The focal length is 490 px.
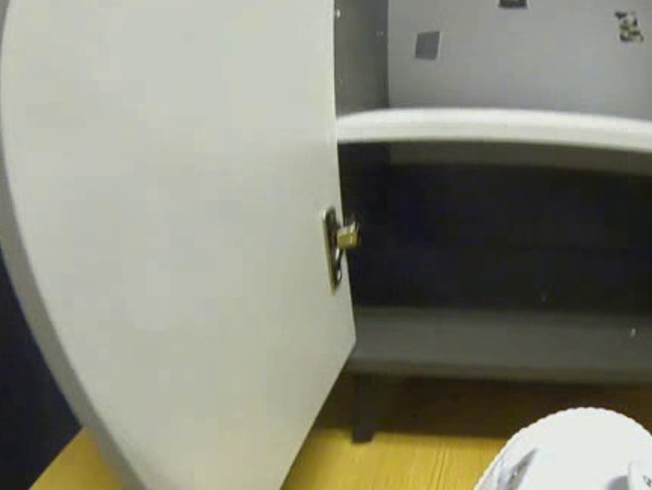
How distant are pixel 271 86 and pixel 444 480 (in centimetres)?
37.6

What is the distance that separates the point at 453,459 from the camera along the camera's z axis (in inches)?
15.41

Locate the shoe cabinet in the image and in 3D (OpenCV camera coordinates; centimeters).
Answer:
(588, 137), at (16.7, -8.9, 28.2)

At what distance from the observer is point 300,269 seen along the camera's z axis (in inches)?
11.85

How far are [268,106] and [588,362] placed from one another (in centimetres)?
30.6

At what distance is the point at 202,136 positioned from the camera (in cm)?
20.2

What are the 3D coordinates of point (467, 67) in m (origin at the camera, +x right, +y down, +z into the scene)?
(0.157, -0.257, 0.546)

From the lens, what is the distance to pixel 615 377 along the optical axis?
0.305 meters

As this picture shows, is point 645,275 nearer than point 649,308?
No

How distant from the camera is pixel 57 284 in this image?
0.427 feet

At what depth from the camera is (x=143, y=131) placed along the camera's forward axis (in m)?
0.167

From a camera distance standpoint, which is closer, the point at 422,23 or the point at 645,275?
the point at 645,275

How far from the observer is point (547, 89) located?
0.527 meters

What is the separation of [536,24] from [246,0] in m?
0.438

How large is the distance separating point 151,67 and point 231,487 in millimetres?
211

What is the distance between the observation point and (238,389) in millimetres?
226

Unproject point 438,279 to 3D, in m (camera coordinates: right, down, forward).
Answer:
(0.118, 0.041, 0.494)

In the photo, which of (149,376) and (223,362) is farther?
(223,362)
